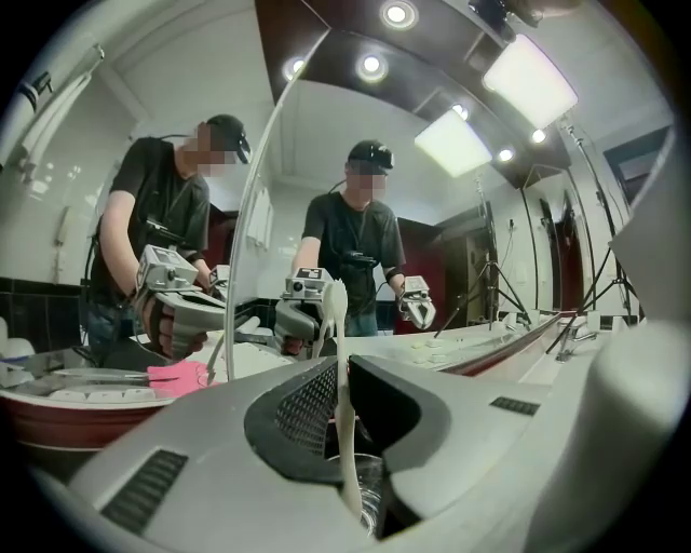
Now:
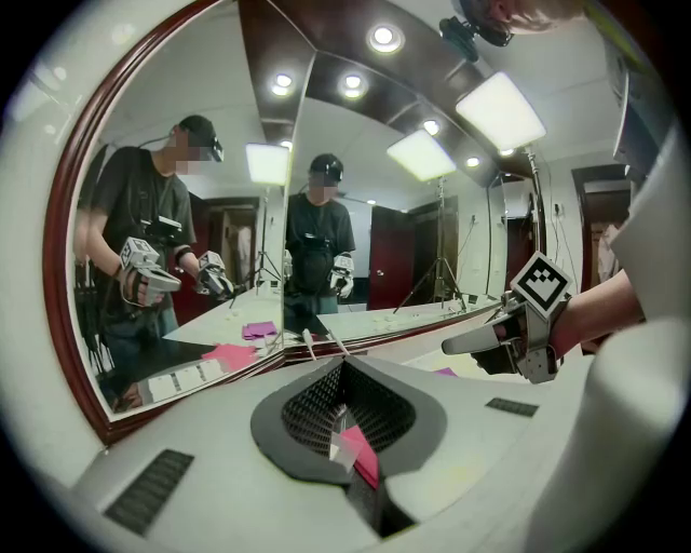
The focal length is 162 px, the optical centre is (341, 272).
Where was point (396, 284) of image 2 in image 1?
hidden
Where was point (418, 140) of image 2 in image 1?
[448, 125]
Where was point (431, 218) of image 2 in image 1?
[462, 231]
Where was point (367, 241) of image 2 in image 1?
hidden
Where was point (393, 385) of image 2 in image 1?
on the gripper
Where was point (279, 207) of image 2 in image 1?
[297, 218]
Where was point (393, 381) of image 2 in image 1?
on the gripper
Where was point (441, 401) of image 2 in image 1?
on the gripper
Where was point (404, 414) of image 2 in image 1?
on the gripper
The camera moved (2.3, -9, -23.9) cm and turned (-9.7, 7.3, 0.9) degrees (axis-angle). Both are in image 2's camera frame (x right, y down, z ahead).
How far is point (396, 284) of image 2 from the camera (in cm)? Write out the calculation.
Same point in image 1: hidden, so can't triangulate
Depth by eye ≈ 216.3 cm
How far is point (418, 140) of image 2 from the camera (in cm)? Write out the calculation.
Same point in image 1: (448, 125)
Lens distortion: too large to triangulate
Depth by eye ≈ 72.2 cm
